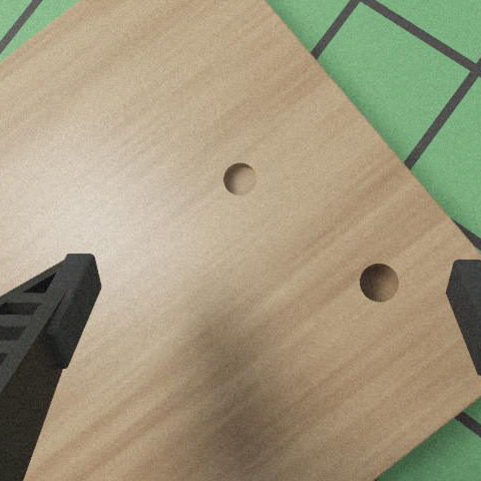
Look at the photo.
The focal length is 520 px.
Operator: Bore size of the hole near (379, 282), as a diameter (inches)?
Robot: approximately 0.4 inches
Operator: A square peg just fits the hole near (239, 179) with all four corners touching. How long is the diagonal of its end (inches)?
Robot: approximately 0.4 inches
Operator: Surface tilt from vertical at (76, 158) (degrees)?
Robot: approximately 90 deg
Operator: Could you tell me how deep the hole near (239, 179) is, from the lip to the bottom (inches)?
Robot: approximately 0.2 inches
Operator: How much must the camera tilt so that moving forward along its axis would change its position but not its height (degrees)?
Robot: approximately 79 deg
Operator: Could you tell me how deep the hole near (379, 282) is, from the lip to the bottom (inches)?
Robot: approximately 0.6 inches
